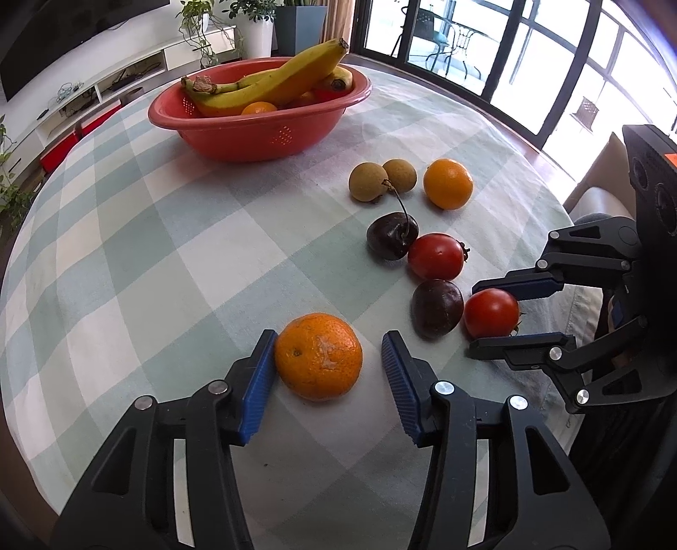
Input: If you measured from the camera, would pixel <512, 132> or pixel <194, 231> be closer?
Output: Pixel <194, 231>
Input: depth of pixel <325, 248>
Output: 15.9 cm
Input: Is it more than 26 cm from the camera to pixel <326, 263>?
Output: No
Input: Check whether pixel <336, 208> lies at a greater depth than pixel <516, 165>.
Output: No
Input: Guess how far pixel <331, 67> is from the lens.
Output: 16.3 cm
